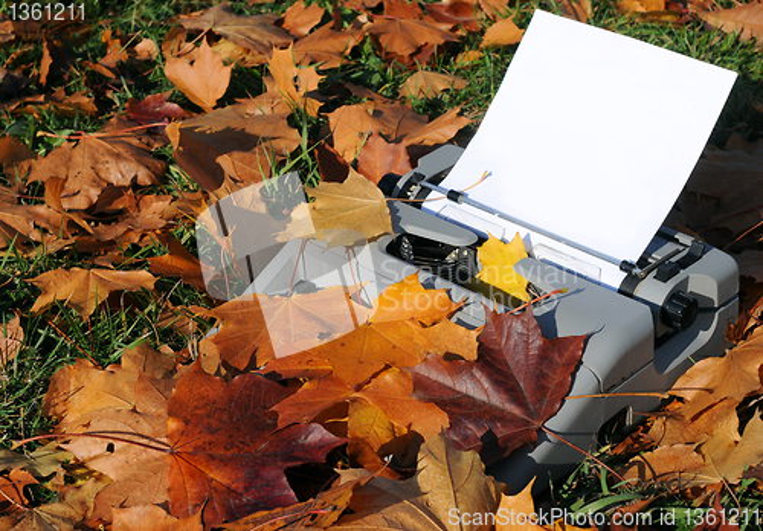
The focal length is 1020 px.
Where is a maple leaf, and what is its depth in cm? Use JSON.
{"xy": [373, 350], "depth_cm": 69.8}
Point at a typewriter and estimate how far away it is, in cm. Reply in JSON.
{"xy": [563, 244], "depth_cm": 73.6}
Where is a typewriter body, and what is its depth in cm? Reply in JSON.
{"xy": [608, 315], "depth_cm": 67.8}
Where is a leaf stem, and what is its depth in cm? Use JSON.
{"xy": [96, 437], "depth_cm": 67.8}
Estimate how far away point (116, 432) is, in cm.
69.4
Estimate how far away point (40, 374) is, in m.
0.804
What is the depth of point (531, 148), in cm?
77.0
